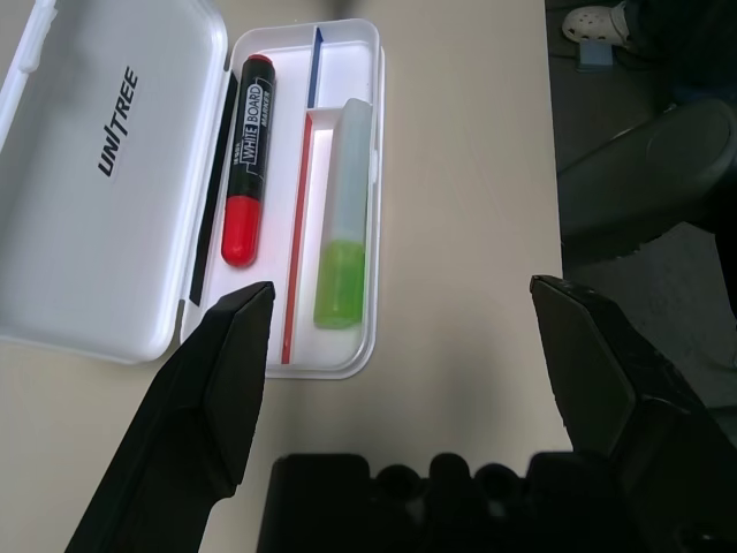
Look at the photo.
(1) How wide does the hand have to open to take the red marker at pixel (242,225)? (Unit: mm) Just the number.
Solution: 16
